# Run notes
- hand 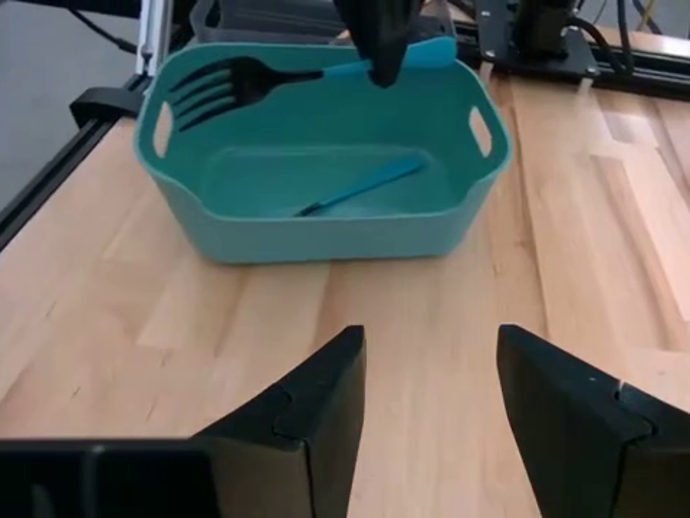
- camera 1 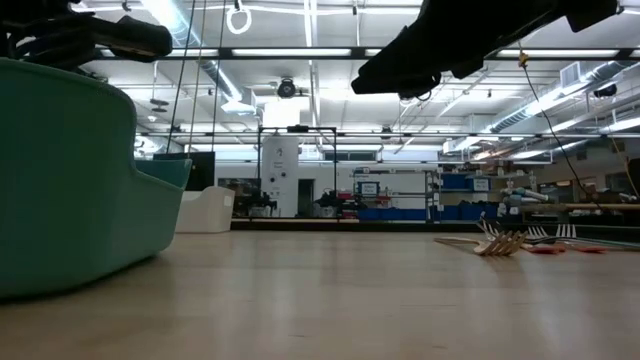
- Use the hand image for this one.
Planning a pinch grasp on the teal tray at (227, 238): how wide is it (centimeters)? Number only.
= 20.2
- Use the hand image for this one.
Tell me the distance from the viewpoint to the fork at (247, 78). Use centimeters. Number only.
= 32.3
